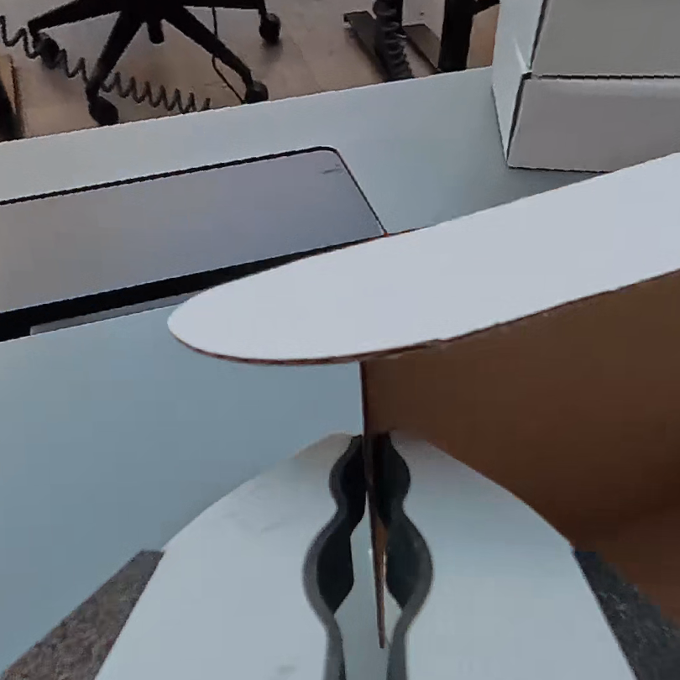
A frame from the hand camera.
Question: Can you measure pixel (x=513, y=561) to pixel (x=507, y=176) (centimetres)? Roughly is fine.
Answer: roughly 39 centimetres

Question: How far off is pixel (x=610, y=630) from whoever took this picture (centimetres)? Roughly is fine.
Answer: Close to 7 centimetres.

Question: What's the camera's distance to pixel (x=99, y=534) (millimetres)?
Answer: 263 millimetres, roughly.

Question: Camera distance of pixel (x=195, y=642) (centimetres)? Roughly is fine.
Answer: It's about 7 centimetres away.

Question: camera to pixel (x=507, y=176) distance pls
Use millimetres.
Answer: It's roughly 445 millimetres from the lens.

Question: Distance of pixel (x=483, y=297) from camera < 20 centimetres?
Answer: Yes.

